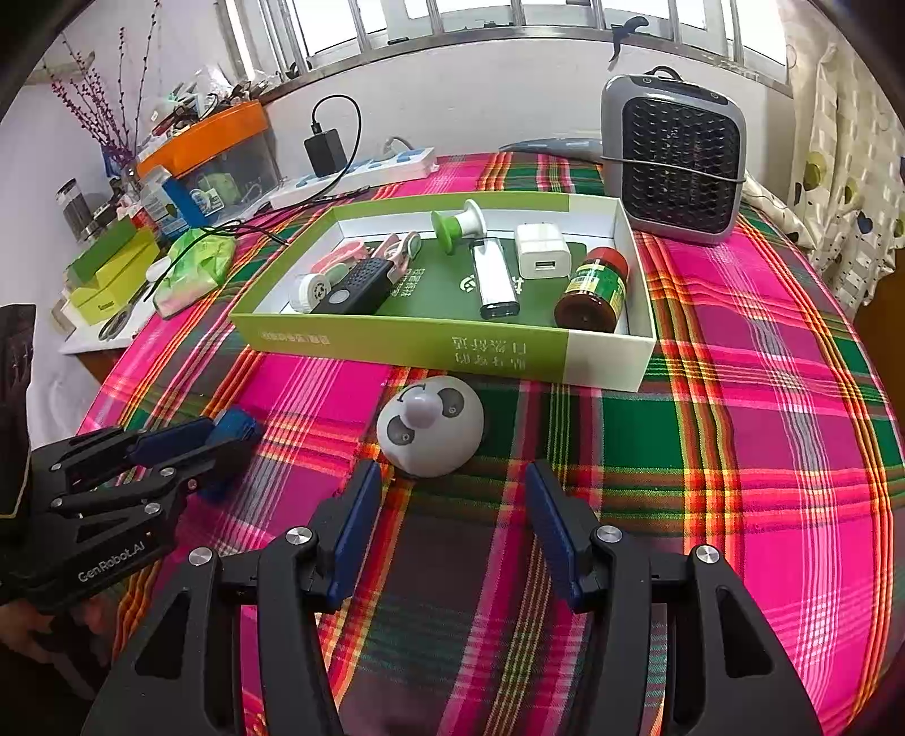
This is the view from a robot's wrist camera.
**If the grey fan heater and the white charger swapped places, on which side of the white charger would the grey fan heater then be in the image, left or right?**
left

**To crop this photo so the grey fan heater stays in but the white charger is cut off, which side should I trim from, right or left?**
left

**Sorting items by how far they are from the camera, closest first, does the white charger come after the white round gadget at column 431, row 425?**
yes

